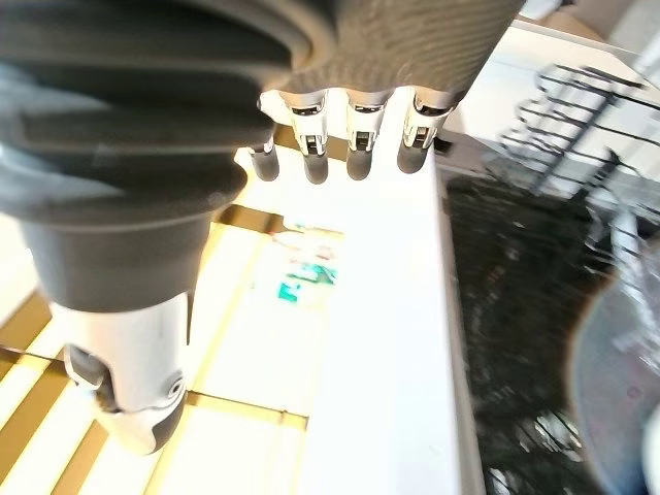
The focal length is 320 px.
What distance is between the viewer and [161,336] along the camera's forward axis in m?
0.074

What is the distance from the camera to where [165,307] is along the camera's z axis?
0.071 m

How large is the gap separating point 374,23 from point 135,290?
0.070 meters

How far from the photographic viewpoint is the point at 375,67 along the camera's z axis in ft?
0.249

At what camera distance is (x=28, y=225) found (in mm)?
52

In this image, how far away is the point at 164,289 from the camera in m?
0.068

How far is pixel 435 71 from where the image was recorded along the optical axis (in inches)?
3.10

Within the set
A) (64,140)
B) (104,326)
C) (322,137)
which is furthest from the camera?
(322,137)

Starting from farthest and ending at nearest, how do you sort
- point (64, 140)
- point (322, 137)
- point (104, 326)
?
point (322, 137)
point (104, 326)
point (64, 140)

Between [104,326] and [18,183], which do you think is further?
[104,326]

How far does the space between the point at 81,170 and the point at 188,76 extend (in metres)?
0.021

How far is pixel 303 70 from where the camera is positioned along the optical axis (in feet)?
0.238

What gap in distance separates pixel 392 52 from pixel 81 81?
0.197 feet

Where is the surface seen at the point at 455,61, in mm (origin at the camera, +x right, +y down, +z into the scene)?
(33, -47, 76)

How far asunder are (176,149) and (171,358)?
52 mm

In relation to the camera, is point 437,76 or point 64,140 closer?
point 64,140

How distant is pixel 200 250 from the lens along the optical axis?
69mm

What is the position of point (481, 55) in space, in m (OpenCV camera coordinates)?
(0.039, -0.049, 0.076)

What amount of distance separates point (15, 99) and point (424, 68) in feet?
0.259

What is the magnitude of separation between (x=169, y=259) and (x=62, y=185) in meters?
0.021

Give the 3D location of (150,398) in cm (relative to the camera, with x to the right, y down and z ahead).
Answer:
(-4.1, 3.4, 8.2)

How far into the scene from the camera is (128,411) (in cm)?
8.1

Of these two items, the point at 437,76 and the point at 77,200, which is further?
the point at 437,76
